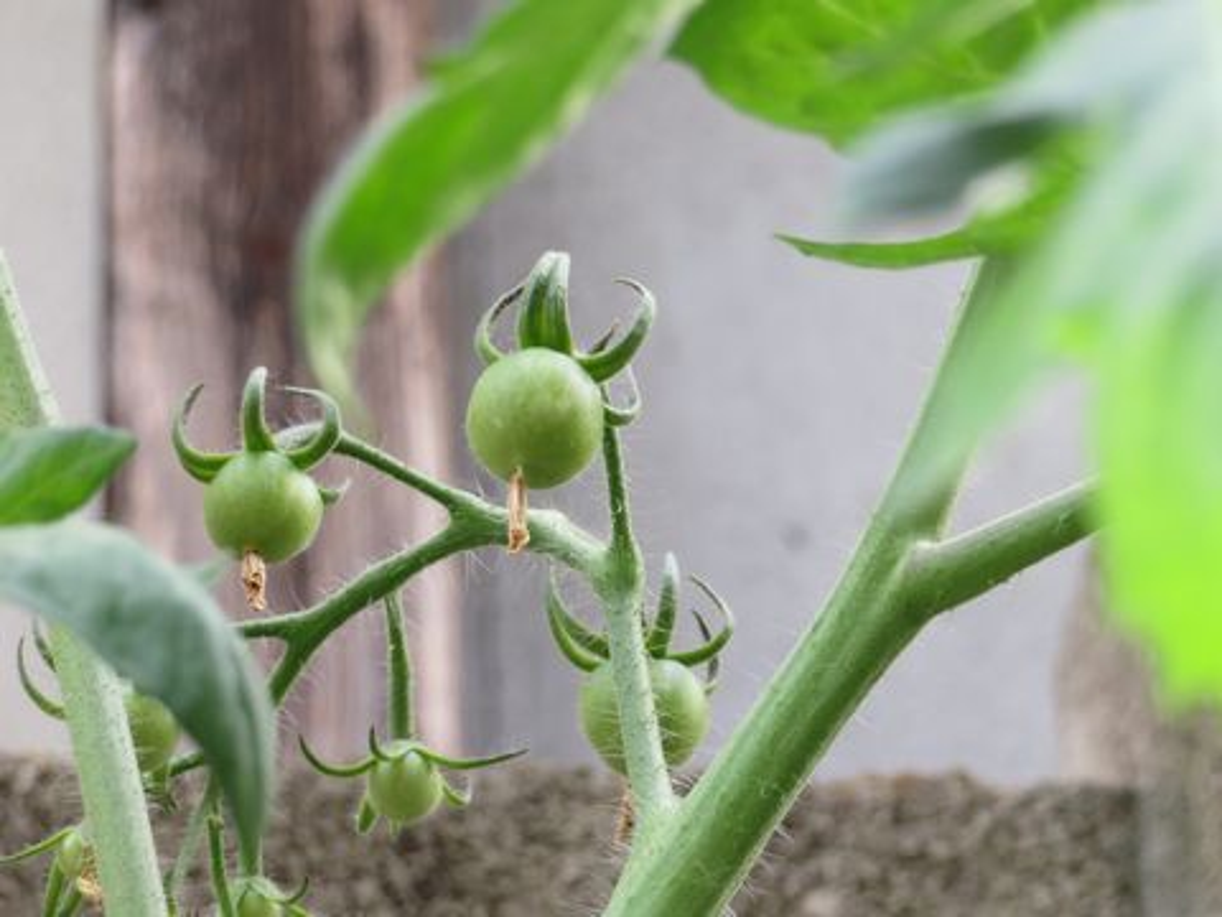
Can you estimate how long the curved stem seen at x=630, y=650 is? Roughly is fine.

I'd guess 0.04 m.

Find the real distance, not the image one, between the pointed green sepal seen at x=665, y=610 and the unripe green tomato seen at x=535, y=419. Roughly is fine.

It comes to 0.06 m.

Before I pick it up, is the unripe green tomato seen at x=535, y=419 wider than 0.03 m?

nope

